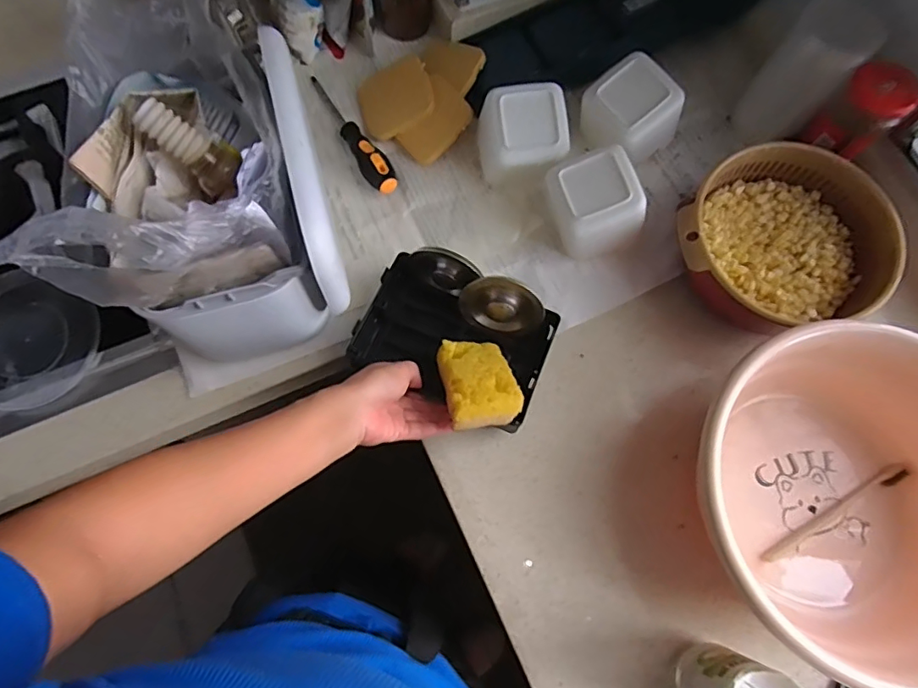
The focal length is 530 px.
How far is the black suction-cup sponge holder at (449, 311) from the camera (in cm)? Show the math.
Edge pixels: (373, 297), (542, 369)
Real size across the view ≈ 18.5 cm
Size in the image = √((542 − 373)² + (369 − 297)²) = 184 px
Depth = focal length × real size / size in the image = 530 × 18.5 / 184 = 53.3 cm
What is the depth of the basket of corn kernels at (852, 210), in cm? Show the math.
Edge pixels: (677, 236), (906, 237)
Real size across the view ≈ 24.4 cm
Size in the image = √((906 − 677)² + (237 − 236)²) = 229 px
Depth = focal length × real size / size in the image = 530 × 24.4 / 229 = 56.5 cm
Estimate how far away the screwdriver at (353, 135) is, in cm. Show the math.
Edge pixels: (314, 75), (392, 192)
Real size across the view ≈ 16.9 cm
Size in the image = √((392 − 314)² + (192 − 75)²) = 141 px
Depth = focal length × real size / size in the image = 530 × 16.9 / 141 = 63.5 cm
